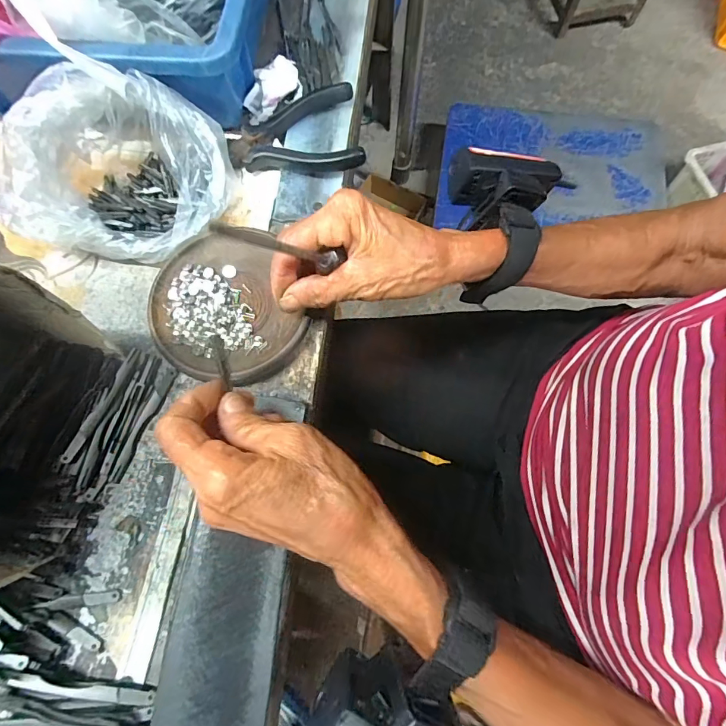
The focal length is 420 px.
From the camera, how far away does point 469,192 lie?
280mm

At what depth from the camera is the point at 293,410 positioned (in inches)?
10.75

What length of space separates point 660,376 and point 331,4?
41.8 centimetres

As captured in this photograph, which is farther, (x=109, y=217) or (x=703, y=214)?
(x=109, y=217)

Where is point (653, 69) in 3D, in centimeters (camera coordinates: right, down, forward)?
(83.1, -84.1, 122.1)

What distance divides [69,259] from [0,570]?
216 millimetres

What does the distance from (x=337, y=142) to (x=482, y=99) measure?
1108 millimetres

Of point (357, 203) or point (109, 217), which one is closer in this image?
point (357, 203)

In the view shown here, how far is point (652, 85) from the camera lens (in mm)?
1205

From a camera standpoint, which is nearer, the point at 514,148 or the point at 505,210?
the point at 505,210

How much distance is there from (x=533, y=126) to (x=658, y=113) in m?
0.444

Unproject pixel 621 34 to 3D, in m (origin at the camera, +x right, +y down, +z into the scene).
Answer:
(0.757, -0.964, 1.243)

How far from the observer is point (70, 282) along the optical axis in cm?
31.5

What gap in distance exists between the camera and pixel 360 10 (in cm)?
39.1

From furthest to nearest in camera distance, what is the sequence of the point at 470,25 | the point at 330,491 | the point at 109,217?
the point at 470,25
the point at 109,217
the point at 330,491

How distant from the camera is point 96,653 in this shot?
9.51 inches

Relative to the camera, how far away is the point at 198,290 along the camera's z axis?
0.981 feet

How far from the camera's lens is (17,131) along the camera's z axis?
25.5 cm

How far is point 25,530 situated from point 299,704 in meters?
0.684

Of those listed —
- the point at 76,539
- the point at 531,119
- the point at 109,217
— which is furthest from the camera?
the point at 531,119

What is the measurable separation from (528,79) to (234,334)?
1.368 metres

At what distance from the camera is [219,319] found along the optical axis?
29.5cm

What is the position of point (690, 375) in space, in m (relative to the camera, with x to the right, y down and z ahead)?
(0.179, 0.007, 0.237)
